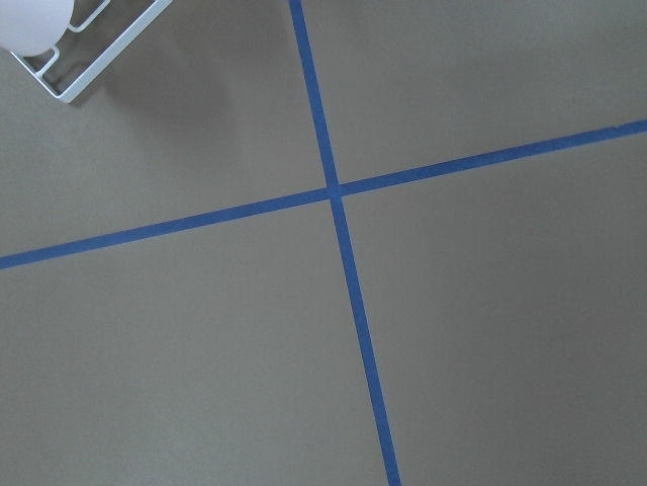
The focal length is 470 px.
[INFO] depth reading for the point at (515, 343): 0.381 m
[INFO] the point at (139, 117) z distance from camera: 0.391 m
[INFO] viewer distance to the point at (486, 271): 0.381 m
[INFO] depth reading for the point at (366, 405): 0.385 m
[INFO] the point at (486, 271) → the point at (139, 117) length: 0.313 m
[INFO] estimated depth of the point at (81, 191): 0.393 m
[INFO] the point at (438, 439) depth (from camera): 0.384 m
